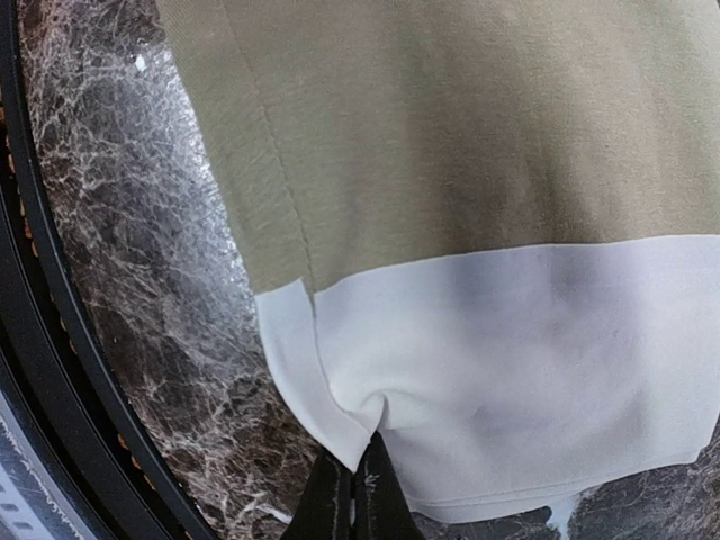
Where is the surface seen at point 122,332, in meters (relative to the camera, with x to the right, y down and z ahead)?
(-0.061, 0.017, 0.090)

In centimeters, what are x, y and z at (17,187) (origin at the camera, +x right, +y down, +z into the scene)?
(-10.1, -2.5, 8.5)

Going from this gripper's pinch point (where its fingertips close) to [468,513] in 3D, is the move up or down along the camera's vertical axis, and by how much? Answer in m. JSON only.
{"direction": "down", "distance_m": 0.020}

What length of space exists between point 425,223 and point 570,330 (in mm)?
46

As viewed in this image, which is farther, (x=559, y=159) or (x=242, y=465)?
(x=242, y=465)

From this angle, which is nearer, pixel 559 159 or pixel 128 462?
pixel 559 159

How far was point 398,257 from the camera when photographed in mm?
83

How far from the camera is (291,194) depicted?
3.23 inches

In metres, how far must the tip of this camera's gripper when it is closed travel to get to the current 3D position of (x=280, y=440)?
0.020

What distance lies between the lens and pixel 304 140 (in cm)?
8.0

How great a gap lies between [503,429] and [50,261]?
0.132 meters

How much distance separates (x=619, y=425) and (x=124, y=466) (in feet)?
0.505

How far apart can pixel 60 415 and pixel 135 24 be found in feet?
0.395

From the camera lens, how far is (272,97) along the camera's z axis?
0.078 meters

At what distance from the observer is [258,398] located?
9.3cm

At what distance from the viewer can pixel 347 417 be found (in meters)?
0.082

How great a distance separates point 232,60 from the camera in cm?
7.7

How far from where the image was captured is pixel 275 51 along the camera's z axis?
0.075 meters

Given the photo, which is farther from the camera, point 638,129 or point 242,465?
point 242,465

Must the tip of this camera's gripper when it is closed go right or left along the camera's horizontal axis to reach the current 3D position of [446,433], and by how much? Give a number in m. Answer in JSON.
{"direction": "right", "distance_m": 0.023}

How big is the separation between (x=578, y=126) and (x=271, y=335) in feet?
0.285

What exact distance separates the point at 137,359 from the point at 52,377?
38mm

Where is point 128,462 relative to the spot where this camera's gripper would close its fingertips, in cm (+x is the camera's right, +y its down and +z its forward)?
(-7.1, 1.0, 0.5)

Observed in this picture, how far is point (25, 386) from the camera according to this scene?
3.73 inches

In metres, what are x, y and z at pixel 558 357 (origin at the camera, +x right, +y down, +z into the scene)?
(0.052, 0.022, 0.085)
